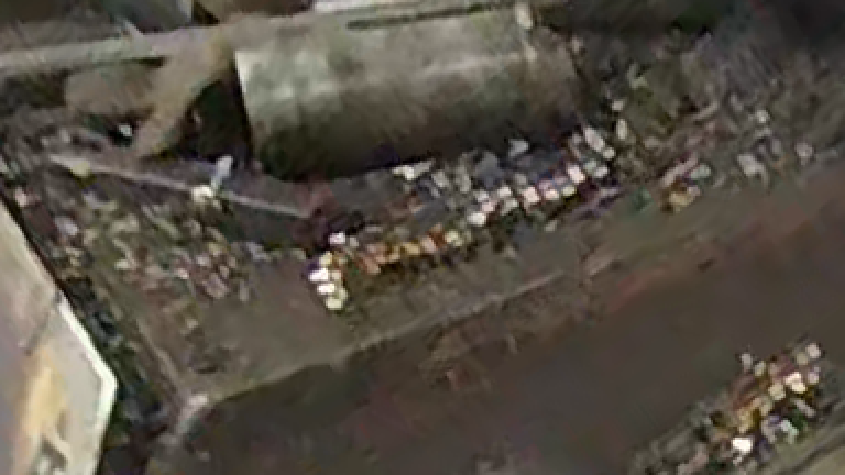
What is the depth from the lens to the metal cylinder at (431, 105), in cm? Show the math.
Edges: (243, 114), (577, 63)
True size across the line of sight ~ 12.3 cm
Size in the image = sqrt((577 - 243)**2 + (114 - 63)**2) = 338 px
Focal length ~ 1580 px
Distance from the camera = focal length * true size / size in the image = 1580 * 12.3 / 338 = 57.5 cm
